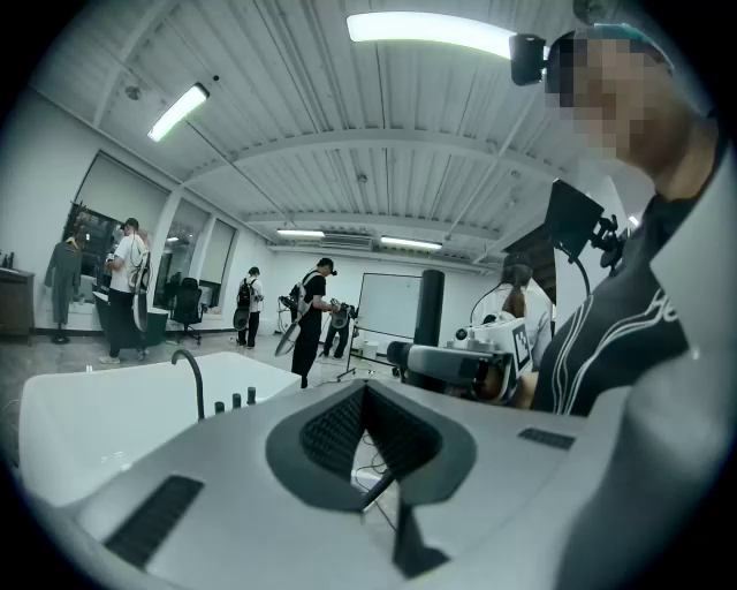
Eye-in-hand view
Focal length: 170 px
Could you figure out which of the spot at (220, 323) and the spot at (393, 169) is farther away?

The spot at (220, 323).

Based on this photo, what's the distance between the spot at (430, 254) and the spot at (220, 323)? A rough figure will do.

About 17ft.

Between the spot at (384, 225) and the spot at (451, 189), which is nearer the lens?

The spot at (451, 189).

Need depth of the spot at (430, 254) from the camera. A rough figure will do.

About 13ft.

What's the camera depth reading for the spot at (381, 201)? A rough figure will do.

About 8ft.

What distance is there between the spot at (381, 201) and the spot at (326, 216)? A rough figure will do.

About 4ft.

